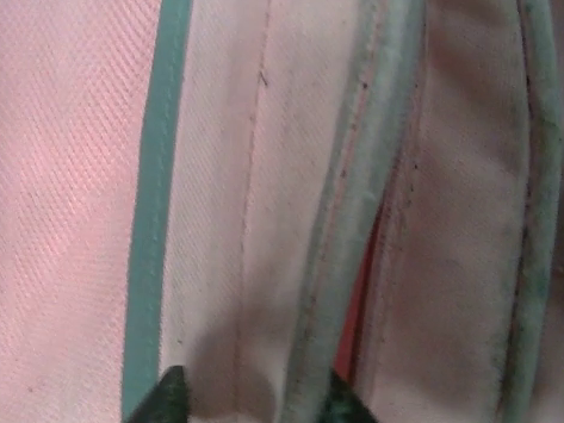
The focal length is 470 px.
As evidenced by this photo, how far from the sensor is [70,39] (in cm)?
11.9

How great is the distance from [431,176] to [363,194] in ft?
0.122

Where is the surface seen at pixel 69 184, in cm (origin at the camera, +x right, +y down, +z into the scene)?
(-5.7, -0.7, 12.2)

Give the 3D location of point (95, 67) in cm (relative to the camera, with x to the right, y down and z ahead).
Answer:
(-4.8, -3.8, 11.9)

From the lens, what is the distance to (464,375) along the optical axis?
0.122 m

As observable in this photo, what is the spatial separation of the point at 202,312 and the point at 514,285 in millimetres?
81

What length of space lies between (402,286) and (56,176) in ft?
0.316

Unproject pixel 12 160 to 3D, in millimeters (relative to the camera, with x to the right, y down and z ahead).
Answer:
(-73, -14, 121)

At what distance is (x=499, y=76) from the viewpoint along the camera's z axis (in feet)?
0.409

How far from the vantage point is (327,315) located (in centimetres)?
9.0

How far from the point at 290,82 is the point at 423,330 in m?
0.071

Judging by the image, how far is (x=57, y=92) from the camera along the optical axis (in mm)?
120

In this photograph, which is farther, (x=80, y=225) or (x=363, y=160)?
(x=80, y=225)

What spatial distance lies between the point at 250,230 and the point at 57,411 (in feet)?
0.253

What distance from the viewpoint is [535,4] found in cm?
12.4

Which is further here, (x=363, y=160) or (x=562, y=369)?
(x=562, y=369)

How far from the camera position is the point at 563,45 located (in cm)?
12.8

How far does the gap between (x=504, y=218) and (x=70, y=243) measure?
0.379ft

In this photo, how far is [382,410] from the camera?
0.120 metres

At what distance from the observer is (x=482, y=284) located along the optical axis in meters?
0.124
